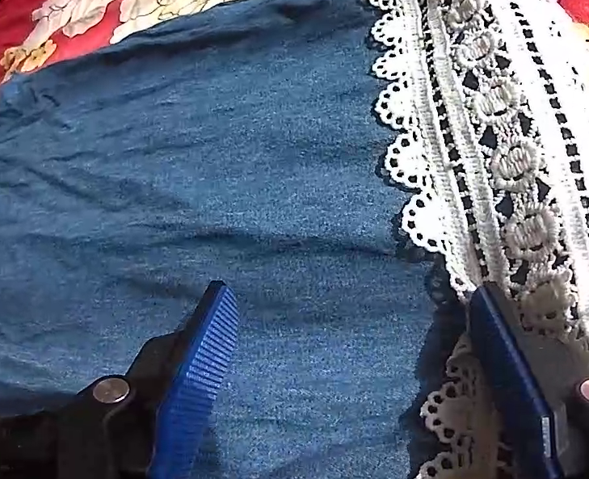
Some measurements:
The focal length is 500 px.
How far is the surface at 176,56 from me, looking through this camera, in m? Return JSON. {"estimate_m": 0.201}
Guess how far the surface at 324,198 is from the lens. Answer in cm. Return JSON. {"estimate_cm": 14.0}
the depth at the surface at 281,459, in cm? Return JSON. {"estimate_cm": 10.9}
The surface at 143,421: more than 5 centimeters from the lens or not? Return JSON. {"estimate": true}
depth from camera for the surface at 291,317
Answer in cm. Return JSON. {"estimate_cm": 12.9}
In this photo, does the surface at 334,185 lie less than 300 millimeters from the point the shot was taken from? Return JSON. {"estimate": true}
